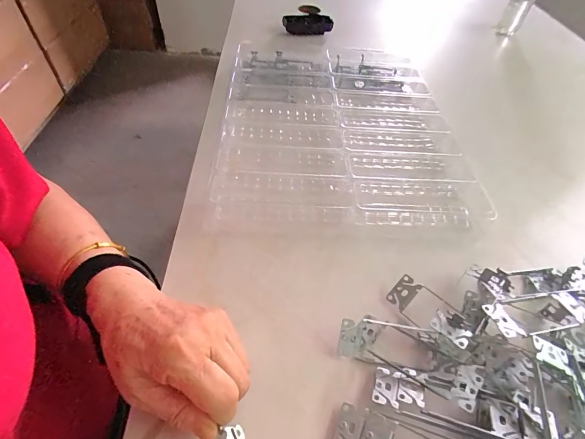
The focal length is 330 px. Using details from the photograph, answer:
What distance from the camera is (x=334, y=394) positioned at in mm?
272

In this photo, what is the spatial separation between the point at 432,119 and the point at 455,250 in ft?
0.766

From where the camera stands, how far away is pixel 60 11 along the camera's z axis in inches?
55.94

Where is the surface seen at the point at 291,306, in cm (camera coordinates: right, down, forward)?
(-0.1, 8.7, 32.6)

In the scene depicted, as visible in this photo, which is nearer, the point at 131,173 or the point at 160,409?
the point at 160,409

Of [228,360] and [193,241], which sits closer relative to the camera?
[228,360]

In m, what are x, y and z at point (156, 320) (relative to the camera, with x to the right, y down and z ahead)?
(-0.101, 0.075, 0.242)

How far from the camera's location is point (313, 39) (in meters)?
0.677

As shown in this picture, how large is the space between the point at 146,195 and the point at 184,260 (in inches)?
53.67

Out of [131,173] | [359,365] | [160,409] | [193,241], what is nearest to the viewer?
[160,409]

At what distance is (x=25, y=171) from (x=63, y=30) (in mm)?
1559

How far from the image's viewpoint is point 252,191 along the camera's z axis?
0.414 metres

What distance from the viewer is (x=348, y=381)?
0.281 m

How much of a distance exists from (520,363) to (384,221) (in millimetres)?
188

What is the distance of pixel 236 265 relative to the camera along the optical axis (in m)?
0.348

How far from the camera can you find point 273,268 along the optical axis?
35.0 cm

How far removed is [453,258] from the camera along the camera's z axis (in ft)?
1.205

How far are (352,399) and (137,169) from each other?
158.9 cm

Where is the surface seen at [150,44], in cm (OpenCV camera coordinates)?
(-84.1, -103.4, 193.4)

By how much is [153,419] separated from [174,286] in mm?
112

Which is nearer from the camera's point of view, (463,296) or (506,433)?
(506,433)

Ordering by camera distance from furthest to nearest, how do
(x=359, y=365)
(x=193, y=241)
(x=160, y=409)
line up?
(x=193, y=241), (x=359, y=365), (x=160, y=409)

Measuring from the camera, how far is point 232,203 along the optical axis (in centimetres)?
40.3
